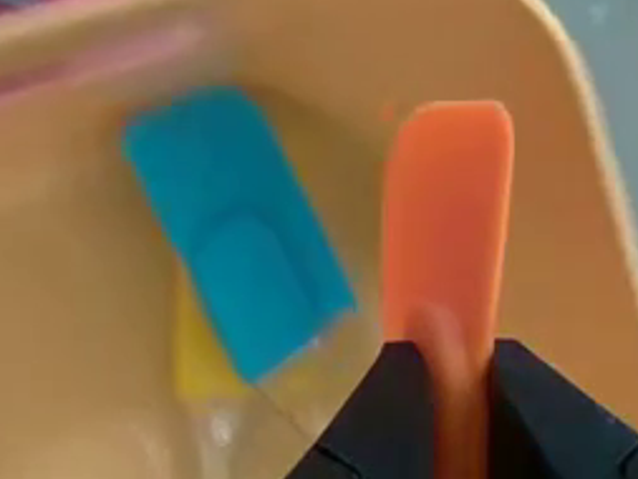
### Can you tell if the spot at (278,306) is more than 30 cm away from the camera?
No.

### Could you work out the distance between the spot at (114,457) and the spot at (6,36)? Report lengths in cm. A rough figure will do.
11 cm.

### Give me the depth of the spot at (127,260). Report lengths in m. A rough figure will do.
0.18 m.

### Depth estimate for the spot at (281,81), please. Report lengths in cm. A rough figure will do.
17 cm.

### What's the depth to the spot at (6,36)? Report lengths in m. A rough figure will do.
0.10 m.

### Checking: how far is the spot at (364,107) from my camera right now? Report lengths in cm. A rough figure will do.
17 cm.

